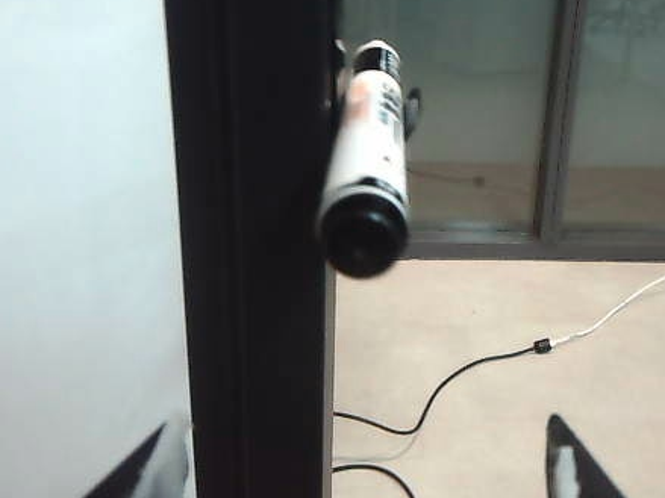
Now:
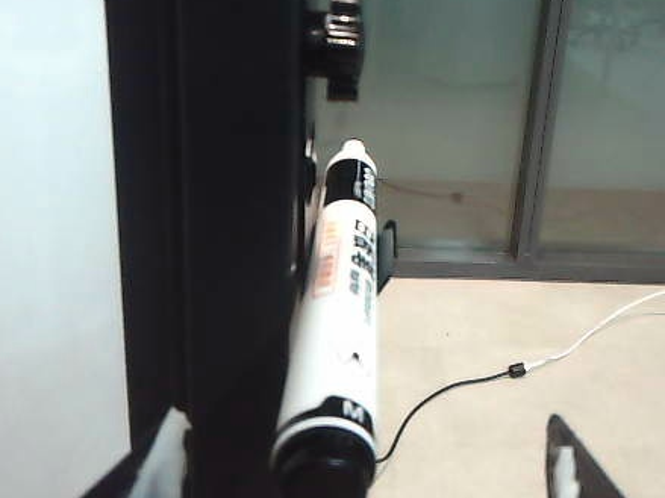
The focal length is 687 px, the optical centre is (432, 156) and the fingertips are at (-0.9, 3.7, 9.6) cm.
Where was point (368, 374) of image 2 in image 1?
[398, 172]
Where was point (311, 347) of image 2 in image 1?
[349, 151]
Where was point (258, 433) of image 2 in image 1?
[302, 262]
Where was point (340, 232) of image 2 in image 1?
[369, 88]
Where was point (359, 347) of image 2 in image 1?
[389, 154]
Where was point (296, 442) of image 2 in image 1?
[338, 206]
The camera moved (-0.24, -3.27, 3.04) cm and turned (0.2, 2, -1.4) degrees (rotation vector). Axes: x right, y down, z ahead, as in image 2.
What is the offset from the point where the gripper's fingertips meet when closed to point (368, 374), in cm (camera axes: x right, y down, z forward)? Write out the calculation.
In image 1: (398, 172)
Lens distortion: small
Corrected for the turn = (398, 172) rotated by (-0.2, -2, 1.4) degrees = (373, 173)
Disparity in y = 173 - 374 = -201 px
Pixels from centre = 173 - 156 = 17 px
Depth = (focal length * move down - pixels from centre * move ahead) / disparity = (687 * (-3.27) - 17 * 3.04) / (-201) = (-2246.49 - 51.68) / (-201) = -2298.17 / (-201) = 11.4 cm
Right of the camera = (x - centre x) * depth / focal length = (368 - 432) * 11.4 / 687 = -1.1 cm
Down from the camera = (y - centre y) * depth / focal length = (374 - 156) * 11.4 / 687 = 3.6 cm
From the fingertips = (right, down, depth) - fingertips = (-1.1, 3.6, 11.4) - (-0.9, 3.7, 9.6) = (-0.2, -0.1, 1.8) cm
If I closed now, would that point be between the fingertips? no
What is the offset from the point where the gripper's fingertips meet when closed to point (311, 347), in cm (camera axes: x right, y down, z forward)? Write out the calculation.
In image 1: (349, 151)
Lens distortion: small
Corrected for the turn = (349, 151) rotated by (-0.2, -2, 1.4) degrees = (325, 151)
Disparity in y = 151 - 347 = -196 px
Pixels from centre = 151 - 156 = -5 px
Depth = (focal length * move down - pixels from centre * move ahead) / disparity = (687 * (-3.27) - (-5) * 3.04) / (-196) = (-2246.49 - (-15.2)) / (-196) = -2231.29 / (-196) = 11.4 cm
Right of the camera = (x - centre x) * depth / focal length = (311 - 432) * 11.4 / 687 = -2.0 cm
Down from the camera = (y - centre y) * depth / focal length = (347 - 156) * 11.4 / 687 = 3.2 cm
From the fingertips = (right, down, depth) - fingertips = (-2.0, 3.2, 11.4) - (-0.9, 3.7, 9.6) = (-1.1, -0.5, 1.8) cm
If I closed now, would that point be between the fingertips? no
